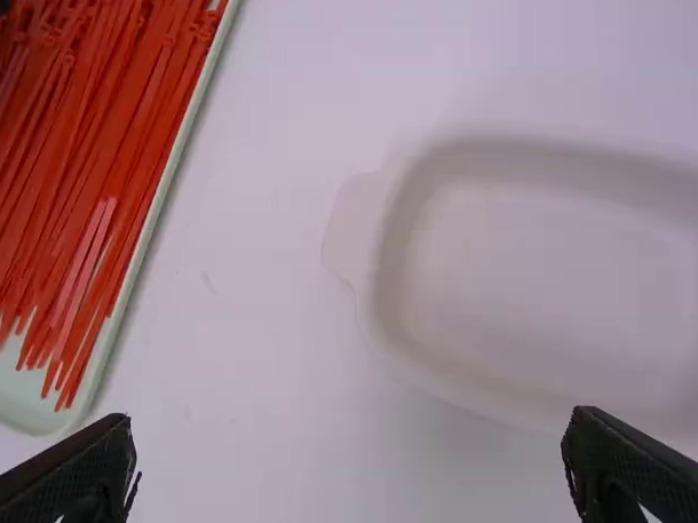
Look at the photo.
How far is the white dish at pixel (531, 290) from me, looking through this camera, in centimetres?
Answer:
24.5 cm.
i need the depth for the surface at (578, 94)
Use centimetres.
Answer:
26.8 cm.
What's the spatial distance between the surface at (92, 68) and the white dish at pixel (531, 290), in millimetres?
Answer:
348 mm.
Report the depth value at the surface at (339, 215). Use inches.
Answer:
9.2 in.
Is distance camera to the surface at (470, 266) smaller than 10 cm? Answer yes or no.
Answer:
No.
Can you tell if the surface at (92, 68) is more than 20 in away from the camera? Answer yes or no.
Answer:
No.
